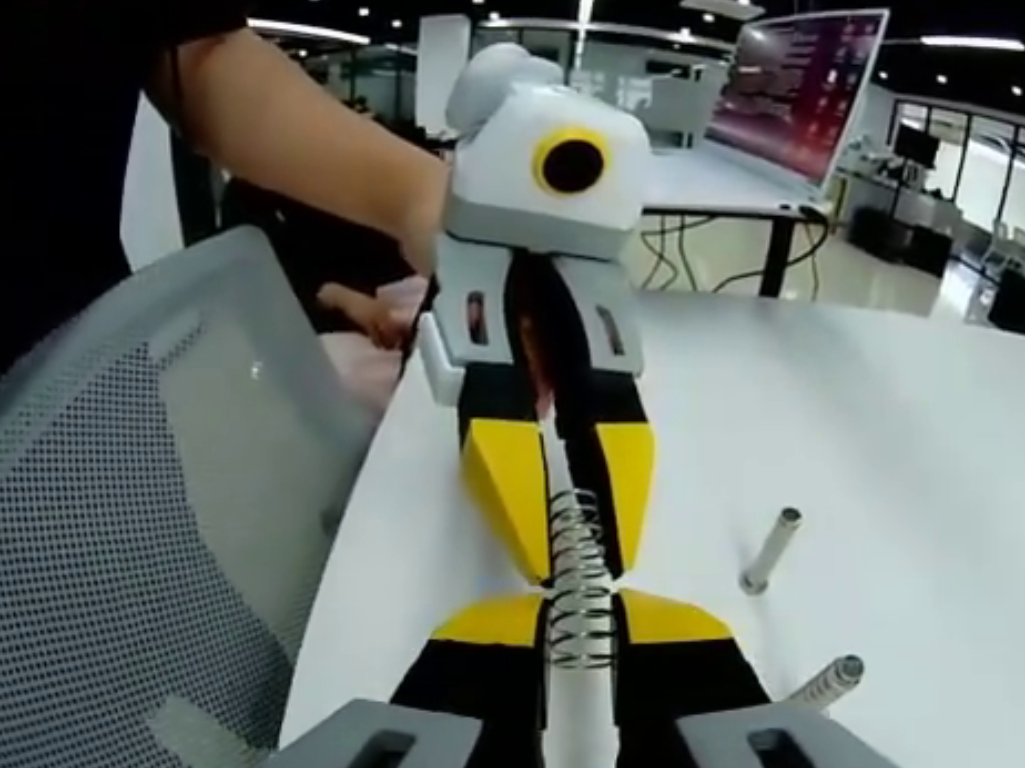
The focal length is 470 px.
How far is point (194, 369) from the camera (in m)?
0.189
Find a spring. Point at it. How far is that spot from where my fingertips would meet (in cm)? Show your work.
Where the fingertips would meet: at (578, 607), depth ≈ 12.5 cm
Spring: at (582, 615), depth ≈ 11.2 cm
Ahead = object depth − fingertip depth = 11.2 − 12.5 = -1.3 cm
Right of the fingertips ≈ 0.1 cm
Down from the fingertips ≈ -0.4 cm
Straight-line distance = √(ahead² + right² + down²) = √((-1.3)² + 0.1² + (-0.4)²) = 1.4 cm
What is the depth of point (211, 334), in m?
0.203
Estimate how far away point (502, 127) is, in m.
0.148
